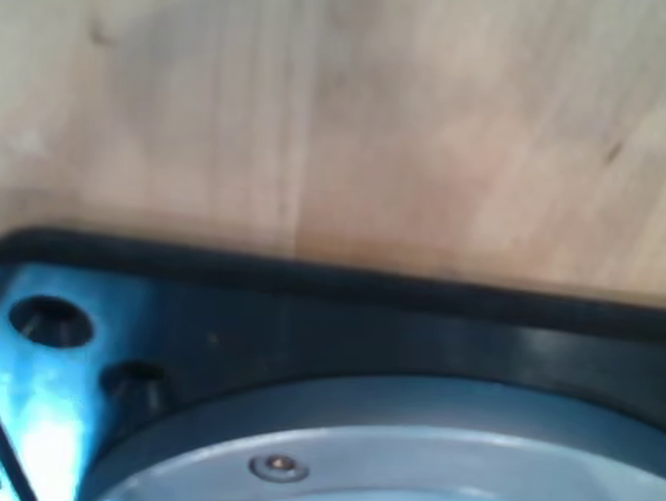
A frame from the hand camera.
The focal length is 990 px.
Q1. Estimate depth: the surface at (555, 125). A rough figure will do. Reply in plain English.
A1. It's 12cm away.

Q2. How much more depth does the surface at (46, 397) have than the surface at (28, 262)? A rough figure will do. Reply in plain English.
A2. 2cm.

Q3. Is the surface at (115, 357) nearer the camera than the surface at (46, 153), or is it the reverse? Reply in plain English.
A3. The surface at (46, 153) sits closer.

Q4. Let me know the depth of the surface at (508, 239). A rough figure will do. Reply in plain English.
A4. Roughly 13cm.

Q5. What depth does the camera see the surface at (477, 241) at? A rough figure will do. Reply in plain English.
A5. It's roughly 13cm from the lens.

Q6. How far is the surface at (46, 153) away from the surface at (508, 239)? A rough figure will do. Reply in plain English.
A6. About 6cm apart.

